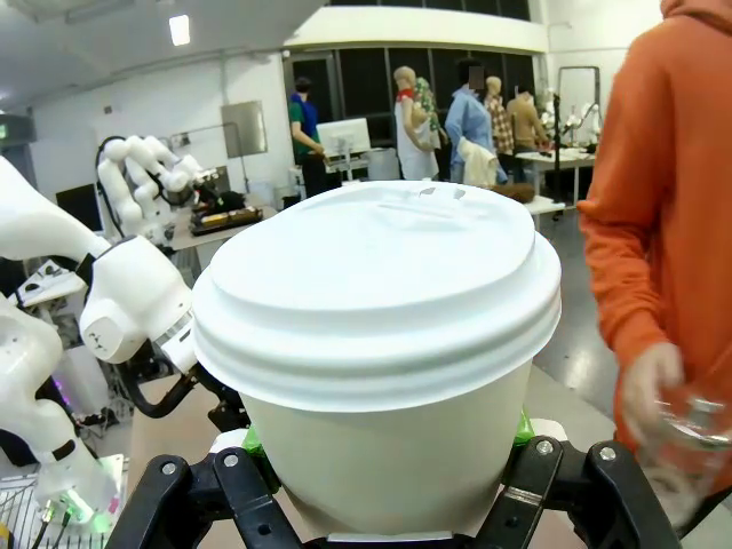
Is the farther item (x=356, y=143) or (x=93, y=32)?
(x=356, y=143)

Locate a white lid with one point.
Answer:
[372, 269]

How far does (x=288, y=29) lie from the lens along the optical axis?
4400 millimetres

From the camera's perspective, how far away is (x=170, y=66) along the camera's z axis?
485.7 centimetres

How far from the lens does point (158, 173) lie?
198.7 centimetres

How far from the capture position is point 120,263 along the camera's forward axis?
446 millimetres

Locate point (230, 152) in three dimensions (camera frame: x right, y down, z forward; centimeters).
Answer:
(-195.2, -187.7, 559.7)

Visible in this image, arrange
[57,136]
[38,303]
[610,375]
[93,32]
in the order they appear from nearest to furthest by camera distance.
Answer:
[38,303]
[610,375]
[93,32]
[57,136]

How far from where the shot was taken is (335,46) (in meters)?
5.532

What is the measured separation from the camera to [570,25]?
5.743m

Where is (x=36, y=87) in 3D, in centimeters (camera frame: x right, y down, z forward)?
(-400.4, -237.2, 347.9)

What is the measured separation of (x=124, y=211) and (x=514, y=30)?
7078 mm

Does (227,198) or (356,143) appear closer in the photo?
(227,198)

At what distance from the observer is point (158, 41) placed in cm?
363.8

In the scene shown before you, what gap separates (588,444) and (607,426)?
0.568 feet

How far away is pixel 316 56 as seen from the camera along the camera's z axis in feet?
18.222

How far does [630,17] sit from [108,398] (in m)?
7.963

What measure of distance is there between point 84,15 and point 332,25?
395.9cm
